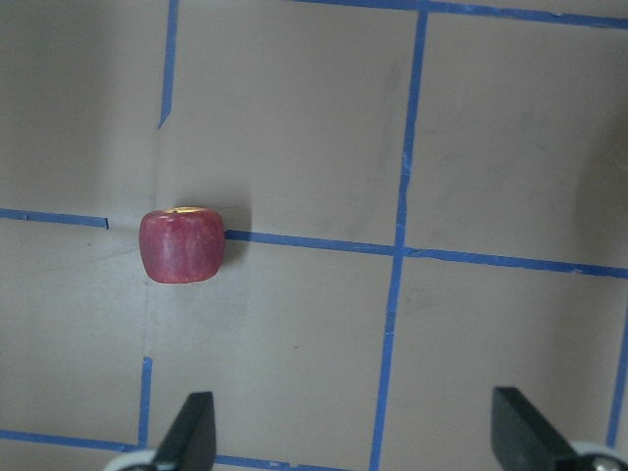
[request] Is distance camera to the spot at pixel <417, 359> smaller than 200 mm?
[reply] no
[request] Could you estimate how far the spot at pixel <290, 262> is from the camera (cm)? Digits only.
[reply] 46.5
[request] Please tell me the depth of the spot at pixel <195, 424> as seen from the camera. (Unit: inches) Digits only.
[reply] 4.9
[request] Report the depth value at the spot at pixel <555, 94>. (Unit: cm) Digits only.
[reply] 44.1
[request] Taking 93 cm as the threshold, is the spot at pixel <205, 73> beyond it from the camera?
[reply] no
